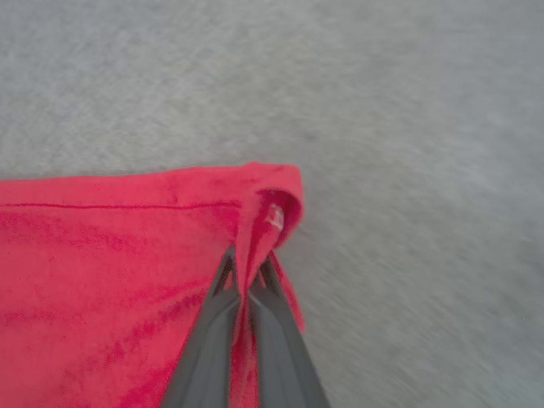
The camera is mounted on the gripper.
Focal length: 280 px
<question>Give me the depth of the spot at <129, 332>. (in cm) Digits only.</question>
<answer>10.9</answer>
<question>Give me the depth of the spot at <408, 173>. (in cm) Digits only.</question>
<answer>12.7</answer>
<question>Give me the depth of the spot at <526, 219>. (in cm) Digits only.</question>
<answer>13.1</answer>
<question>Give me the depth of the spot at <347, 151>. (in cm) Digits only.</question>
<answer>12.5</answer>
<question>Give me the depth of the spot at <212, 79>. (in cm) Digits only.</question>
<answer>12.3</answer>
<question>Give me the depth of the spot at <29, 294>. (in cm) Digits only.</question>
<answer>10.7</answer>
